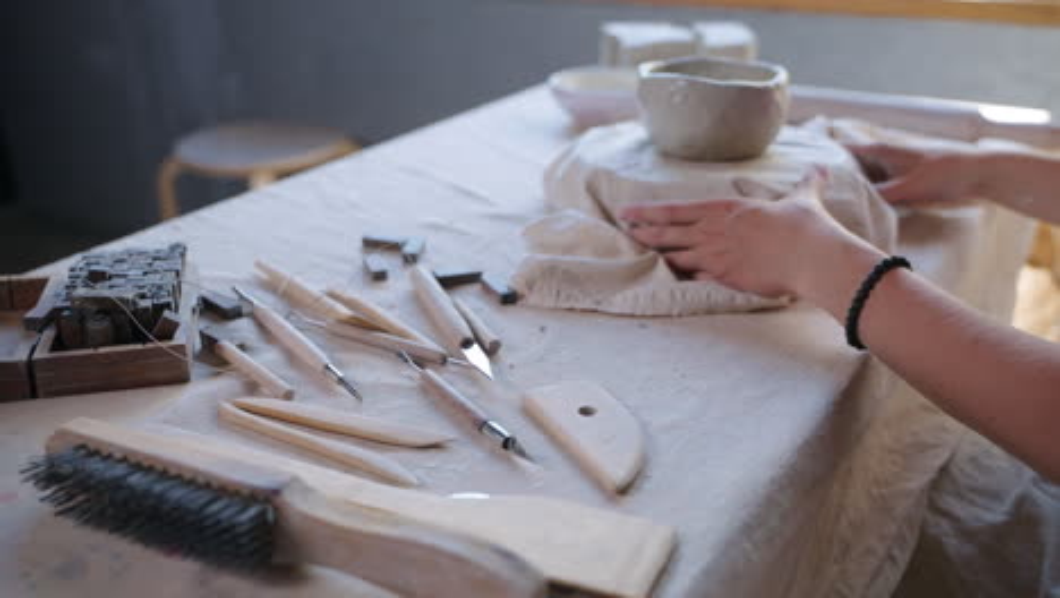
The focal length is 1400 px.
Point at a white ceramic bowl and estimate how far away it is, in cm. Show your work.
Pixel: (712, 107)
Endpoints: (642, 105), (787, 109)
Size in the image = √((787 − 642)² + (109 − 105)²) = 145 px
True size ≈ 11.0 cm
Depth = focal length × true size / size in the image = 1400 × 11.0 / 145 = 106.2 cm
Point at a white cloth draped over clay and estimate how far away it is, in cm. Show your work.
Pixel: (644, 175)
Endpoints: (522, 261), (861, 175)
Size in the image = √((861 − 522)² + (261 − 175)²) = 350 px
True size ≈ 26.5 cm
Depth = focal length × true size / size in the image = 1400 × 26.5 / 350 = 106.0 cm
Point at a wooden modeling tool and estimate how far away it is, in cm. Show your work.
Pixel: (343, 422)
Endpoints: (232, 402), (449, 440)
Size in the image = √((449 − 232)² + (440 − 402)²) = 220 px
True size ≈ 13.0 cm
Depth = focal length × true size / size in the image = 1400 × 13.0 / 220 = 82.7 cm
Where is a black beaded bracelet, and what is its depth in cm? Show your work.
Pixel: (866, 293)
Endpoints: (848, 343), (891, 257)
Size in the image = √((891 − 848)² + (343 − 257)²) = 96 px
True size ≈ 6.3 cm
Depth = focal length × true size / size in the image = 1400 × 6.3 / 96 = 91.9 cm
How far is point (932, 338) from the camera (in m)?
0.866
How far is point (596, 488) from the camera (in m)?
0.781
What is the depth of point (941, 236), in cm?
114.9
